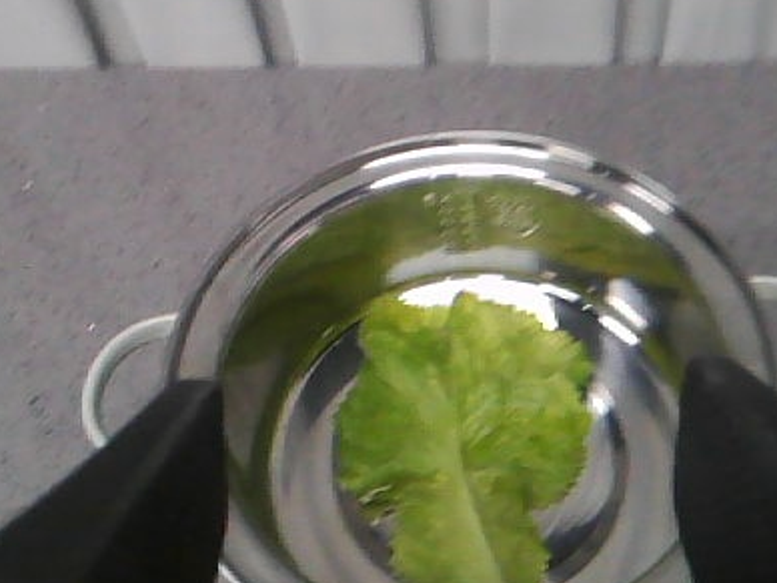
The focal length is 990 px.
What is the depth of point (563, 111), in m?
0.671
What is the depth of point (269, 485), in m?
0.422
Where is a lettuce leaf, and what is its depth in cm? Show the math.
Pixel: (461, 425)
Endpoints: (338, 429), (567, 488)
Span in pixels = √((567 − 338)² + (488 − 429)²) = 236 px
Real span ≈ 10.3 cm
Depth = focal length × real span / span in pixels = 990 × 10.3 / 236 = 43.2 cm
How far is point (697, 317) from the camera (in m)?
0.408
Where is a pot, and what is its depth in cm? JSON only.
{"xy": [511, 217], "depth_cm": 46.7}
